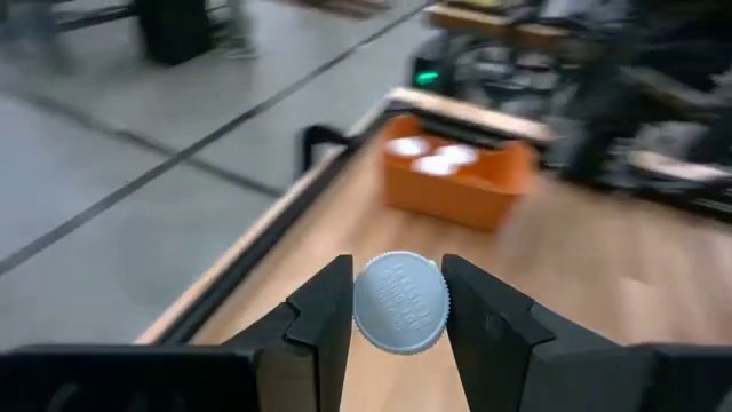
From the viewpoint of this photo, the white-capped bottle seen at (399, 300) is 4 inches away.
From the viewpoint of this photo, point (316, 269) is 17 inches away.
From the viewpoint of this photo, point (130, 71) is 105 inches away.
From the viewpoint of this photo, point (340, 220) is 19 inches away.
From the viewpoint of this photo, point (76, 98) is 91 inches away.
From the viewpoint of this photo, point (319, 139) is 23 inches away.
